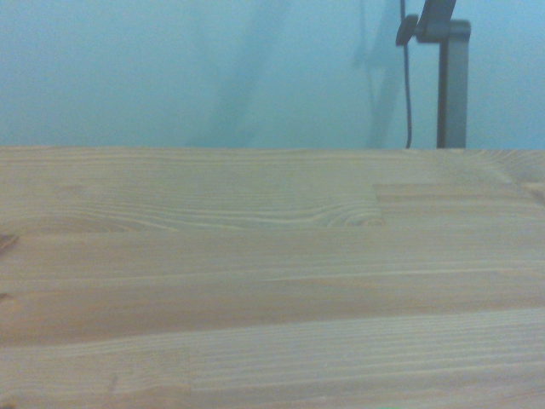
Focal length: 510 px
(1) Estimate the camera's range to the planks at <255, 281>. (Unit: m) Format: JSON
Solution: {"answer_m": 0.379}
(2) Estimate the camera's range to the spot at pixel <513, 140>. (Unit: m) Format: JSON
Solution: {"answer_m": 0.960}
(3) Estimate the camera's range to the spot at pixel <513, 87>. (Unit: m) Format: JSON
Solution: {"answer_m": 0.872}
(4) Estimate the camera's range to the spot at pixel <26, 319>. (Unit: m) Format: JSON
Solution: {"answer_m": 0.335}
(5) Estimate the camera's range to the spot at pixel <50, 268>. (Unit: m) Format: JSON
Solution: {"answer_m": 0.360}
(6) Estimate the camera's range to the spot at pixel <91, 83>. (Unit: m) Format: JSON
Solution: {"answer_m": 0.758}
